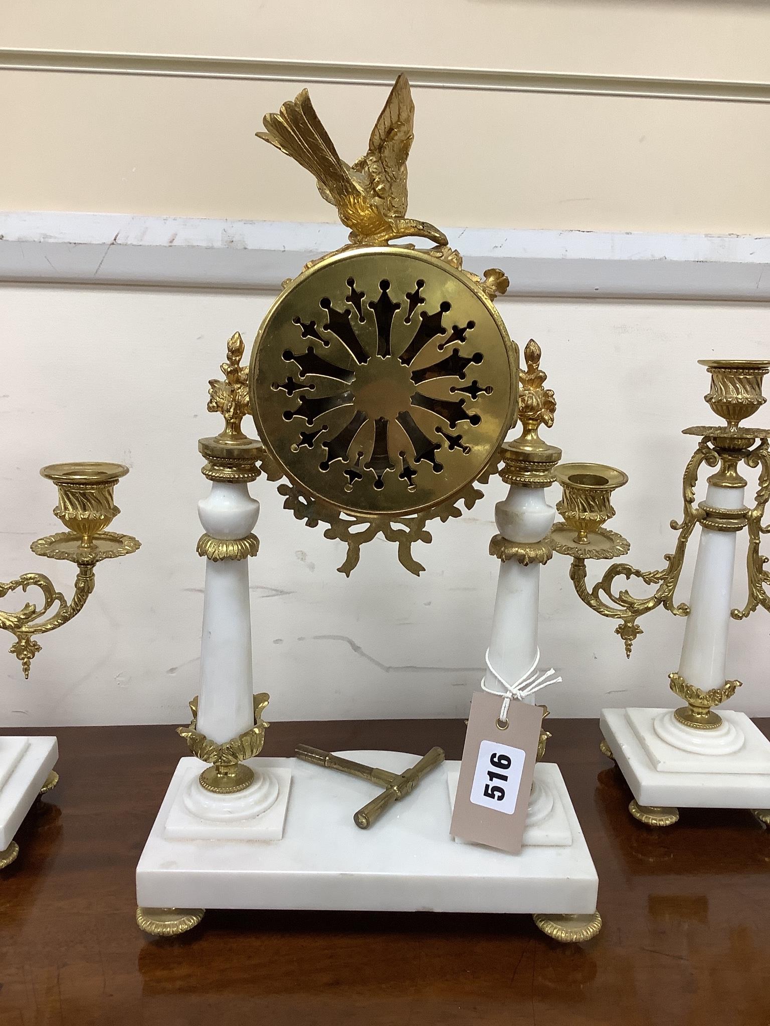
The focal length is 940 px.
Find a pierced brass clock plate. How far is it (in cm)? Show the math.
Position in the image: (384, 381)
Endpoints: (374, 515), (392, 246)
Apparent span = √((392 − 374)² + (515 − 246)²) = 270 px
True span ≈ 13.1 cm
Depth = focal length × true span ÷ apparent span = 940 × 13.1 ÷ 270 = 45.6 cm
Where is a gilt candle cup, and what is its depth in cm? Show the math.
Position in the image: (85, 496)
Endpoints: (81, 463), (89, 545)
Apparent span = √((89 − 81)² + (545 − 463)²) = 82 px
True span ≈ 4.5 cm
Depth = focal length × true span ÷ apparent span = 940 × 4.5 ÷ 82 = 51.6 cm
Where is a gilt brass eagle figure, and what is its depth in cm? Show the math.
Position in the image: (361, 179)
Endpoints: (287, 100), (443, 244)
Apparent span = √((443 − 287)² + (244 − 100)²) = 212 px
True span ≈ 10.2 cm
Depth = focal length × true span ÷ apparent span = 940 × 10.2 ÷ 212 = 45.2 cm
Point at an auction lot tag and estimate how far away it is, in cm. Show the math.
Position in the image: (497, 772)
Endpoints: (487, 843), (501, 698)
Apparent span = √((501 − 487)² + (843 − 698)²) = 146 px
True span ≈ 7.6 cm
Depth = focal length × true span ÷ apparent span = 940 × 7.6 ÷ 146 = 48.9 cm
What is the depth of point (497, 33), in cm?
59.8
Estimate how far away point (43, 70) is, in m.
0.59
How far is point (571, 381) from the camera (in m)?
0.64
